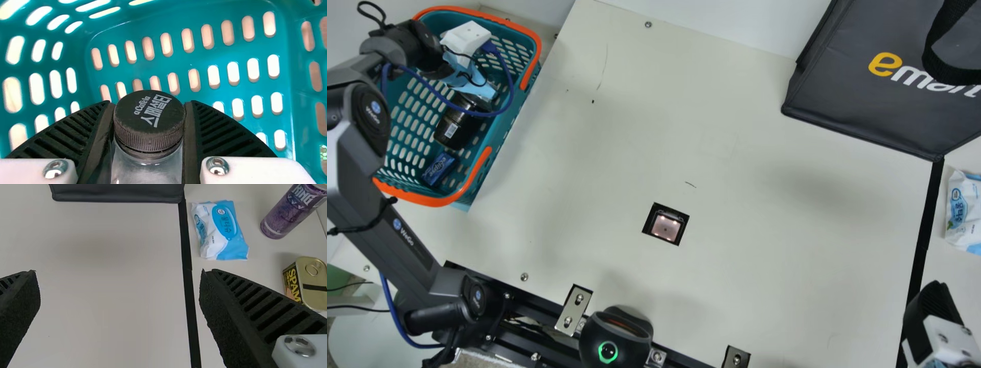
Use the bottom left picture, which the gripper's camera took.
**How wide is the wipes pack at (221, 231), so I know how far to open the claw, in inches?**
3.2in

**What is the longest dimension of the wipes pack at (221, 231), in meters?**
0.121m

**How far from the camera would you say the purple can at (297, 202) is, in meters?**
0.405m

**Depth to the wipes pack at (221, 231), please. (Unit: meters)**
0.442m

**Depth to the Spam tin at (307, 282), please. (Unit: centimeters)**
41.4cm

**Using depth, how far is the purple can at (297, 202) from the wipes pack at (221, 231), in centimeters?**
13.5cm

